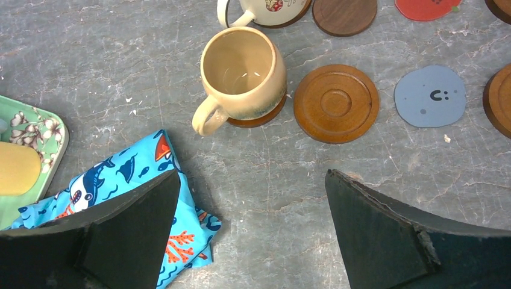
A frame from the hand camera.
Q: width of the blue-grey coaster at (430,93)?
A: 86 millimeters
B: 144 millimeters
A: A
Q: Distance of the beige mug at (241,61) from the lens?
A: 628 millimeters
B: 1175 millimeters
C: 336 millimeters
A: C
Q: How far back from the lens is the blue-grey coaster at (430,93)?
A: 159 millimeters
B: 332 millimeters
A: B
